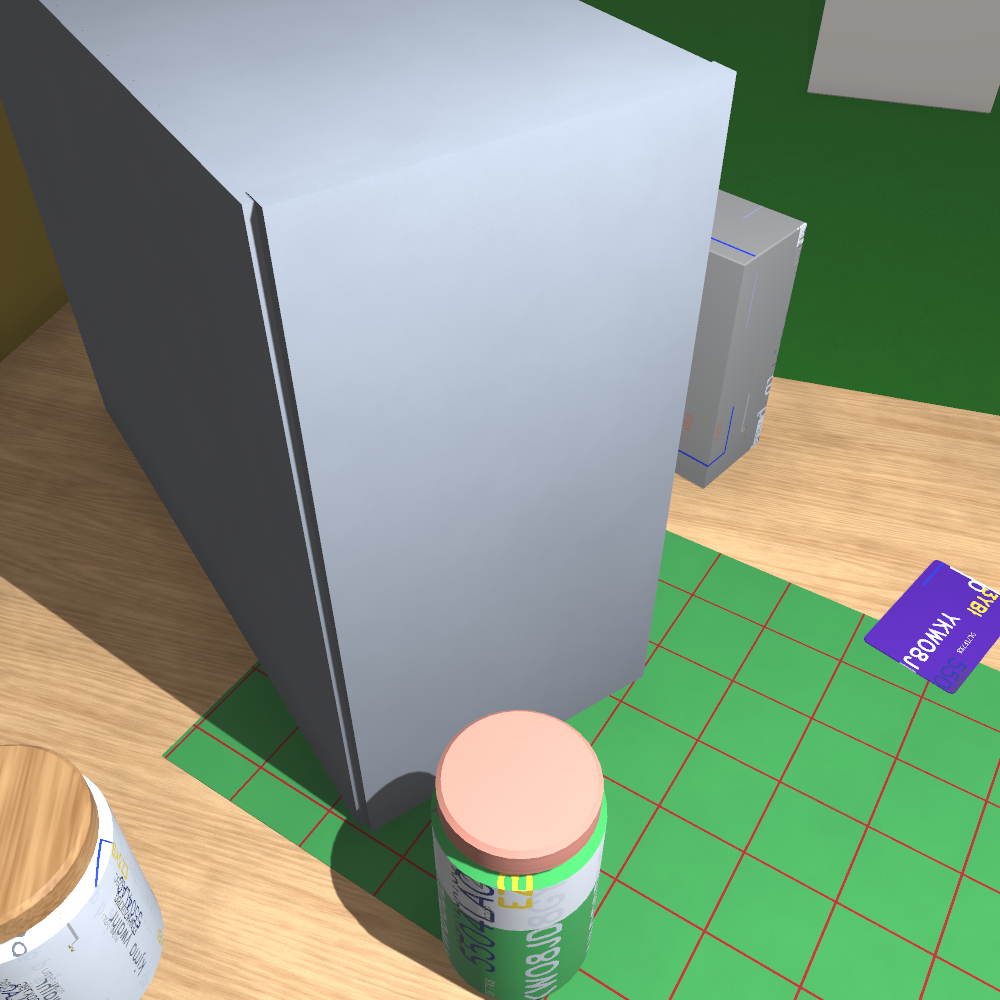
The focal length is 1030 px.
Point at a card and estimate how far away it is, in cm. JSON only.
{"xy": [940, 626], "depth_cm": 57.8}
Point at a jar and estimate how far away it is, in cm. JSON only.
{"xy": [518, 852], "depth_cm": 34.8}
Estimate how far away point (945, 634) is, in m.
0.574
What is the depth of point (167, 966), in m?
0.444
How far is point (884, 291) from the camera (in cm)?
202.4
